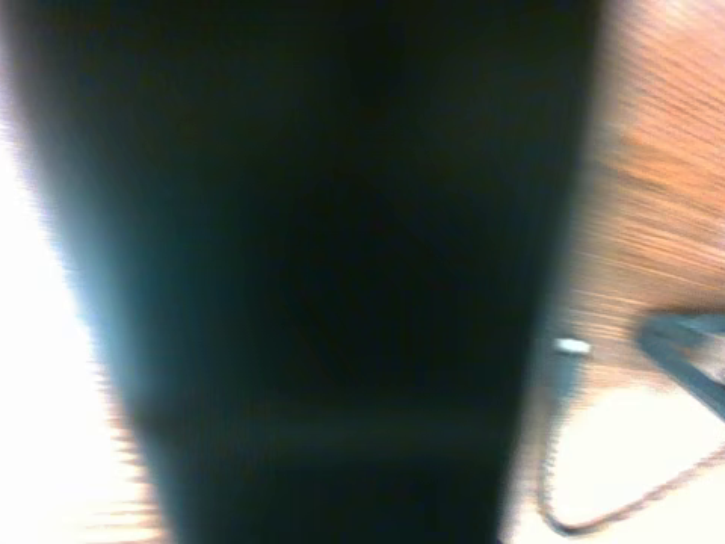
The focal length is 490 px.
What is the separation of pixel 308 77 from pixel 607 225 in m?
0.122

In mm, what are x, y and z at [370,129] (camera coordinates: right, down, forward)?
(2, -39, 134)

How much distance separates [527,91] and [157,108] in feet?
0.332

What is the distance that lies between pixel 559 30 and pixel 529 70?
0.044 ft

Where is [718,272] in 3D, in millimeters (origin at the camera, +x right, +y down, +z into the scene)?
(159, 0, 212)

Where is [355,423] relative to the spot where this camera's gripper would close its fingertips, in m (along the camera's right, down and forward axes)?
(-0.004, 0.023, 0.088)

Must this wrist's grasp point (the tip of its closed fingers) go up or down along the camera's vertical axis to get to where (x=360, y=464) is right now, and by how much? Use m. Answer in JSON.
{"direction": "down", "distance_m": 0.043}

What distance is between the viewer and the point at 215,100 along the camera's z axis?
11.8cm

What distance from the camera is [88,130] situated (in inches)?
4.44

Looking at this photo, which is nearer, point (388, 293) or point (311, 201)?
point (311, 201)

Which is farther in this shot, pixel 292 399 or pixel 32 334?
pixel 292 399

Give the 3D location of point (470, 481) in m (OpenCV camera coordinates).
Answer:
(0.050, 0.097, 0.225)

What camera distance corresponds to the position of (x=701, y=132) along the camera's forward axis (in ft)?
0.564

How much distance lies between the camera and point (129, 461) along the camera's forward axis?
6.25 inches

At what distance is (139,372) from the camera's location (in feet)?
0.475

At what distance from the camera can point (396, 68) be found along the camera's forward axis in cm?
12.8

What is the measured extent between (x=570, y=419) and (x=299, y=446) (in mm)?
129

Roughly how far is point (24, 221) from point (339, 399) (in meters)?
0.108

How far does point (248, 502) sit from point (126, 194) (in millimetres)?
124

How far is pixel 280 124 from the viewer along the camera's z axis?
0.412 ft

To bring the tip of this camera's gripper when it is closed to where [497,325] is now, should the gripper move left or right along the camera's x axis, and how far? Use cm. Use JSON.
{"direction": "right", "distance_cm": 4.9}

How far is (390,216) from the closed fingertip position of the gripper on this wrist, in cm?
7.3

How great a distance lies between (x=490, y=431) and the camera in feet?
0.693

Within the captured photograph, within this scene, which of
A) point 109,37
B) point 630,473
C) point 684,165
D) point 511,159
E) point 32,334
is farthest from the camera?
point 630,473

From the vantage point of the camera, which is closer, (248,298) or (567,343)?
(248,298)

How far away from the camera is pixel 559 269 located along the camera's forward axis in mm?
180

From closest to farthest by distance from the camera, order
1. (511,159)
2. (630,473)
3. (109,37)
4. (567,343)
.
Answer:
1. (109,37)
2. (511,159)
3. (567,343)
4. (630,473)
